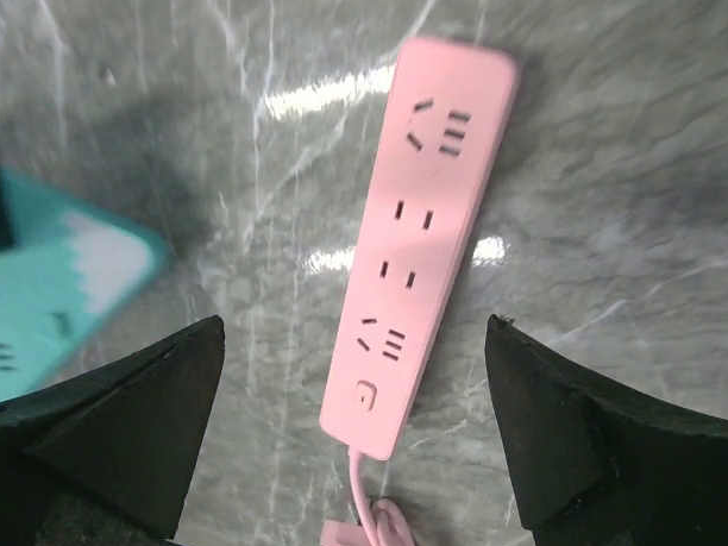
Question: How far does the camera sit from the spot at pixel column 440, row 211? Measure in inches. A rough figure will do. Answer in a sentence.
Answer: It's roughly 7in from the lens.

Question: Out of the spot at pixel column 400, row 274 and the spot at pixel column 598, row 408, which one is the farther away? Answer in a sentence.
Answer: I'd go with the spot at pixel column 400, row 274.

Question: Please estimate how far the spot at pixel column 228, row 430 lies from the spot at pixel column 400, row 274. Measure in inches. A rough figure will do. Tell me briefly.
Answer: 9in or so.

